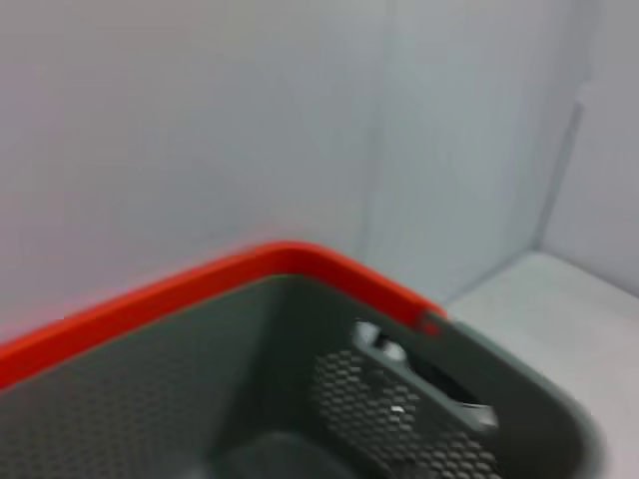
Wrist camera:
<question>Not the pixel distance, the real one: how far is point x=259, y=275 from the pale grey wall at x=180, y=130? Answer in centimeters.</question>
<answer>13.0 centimeters</answer>
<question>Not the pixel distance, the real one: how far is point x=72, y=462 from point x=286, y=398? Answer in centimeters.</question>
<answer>17.6 centimeters</answer>
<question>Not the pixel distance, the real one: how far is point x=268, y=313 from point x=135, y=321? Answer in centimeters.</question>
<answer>11.2 centimeters</answer>
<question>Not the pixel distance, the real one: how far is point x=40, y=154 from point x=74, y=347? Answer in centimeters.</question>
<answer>11.8 centimeters</answer>
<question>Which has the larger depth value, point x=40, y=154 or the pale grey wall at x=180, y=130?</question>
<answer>the pale grey wall at x=180, y=130</answer>
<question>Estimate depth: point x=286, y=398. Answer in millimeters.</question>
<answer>510 millimeters</answer>
